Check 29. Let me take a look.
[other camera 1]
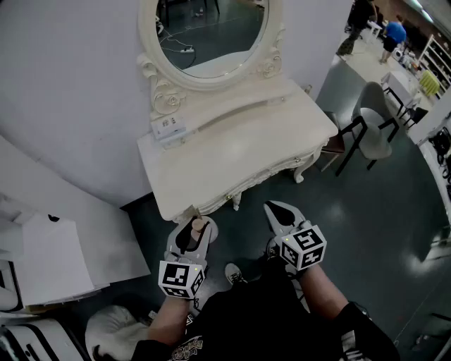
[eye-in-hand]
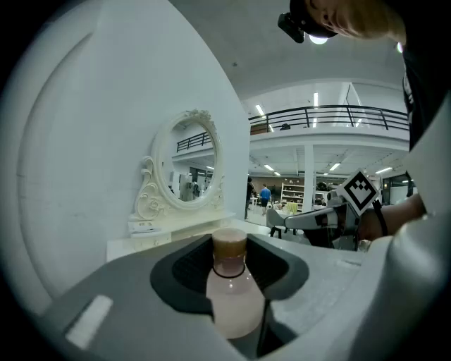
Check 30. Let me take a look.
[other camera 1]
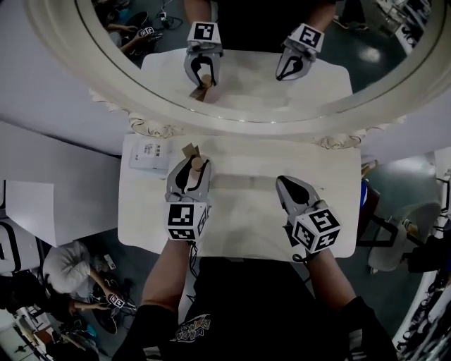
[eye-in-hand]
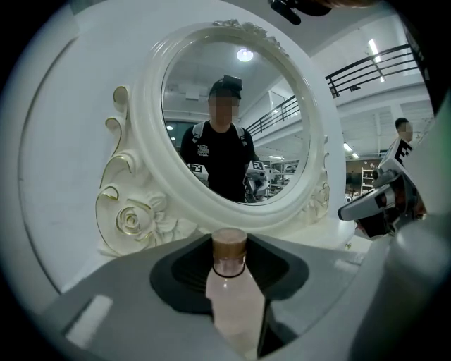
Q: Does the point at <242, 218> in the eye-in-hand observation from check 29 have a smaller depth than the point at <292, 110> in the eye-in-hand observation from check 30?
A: yes
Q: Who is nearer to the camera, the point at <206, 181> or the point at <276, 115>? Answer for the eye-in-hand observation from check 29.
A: the point at <206, 181>
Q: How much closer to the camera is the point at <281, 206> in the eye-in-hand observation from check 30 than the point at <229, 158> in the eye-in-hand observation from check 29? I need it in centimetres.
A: 78.1 cm
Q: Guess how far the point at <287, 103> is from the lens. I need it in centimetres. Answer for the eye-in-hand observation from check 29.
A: 350.0 cm
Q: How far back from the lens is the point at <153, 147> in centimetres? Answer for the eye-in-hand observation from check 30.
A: 13.0 cm
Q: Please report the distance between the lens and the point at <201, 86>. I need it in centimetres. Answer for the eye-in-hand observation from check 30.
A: 331.1 cm
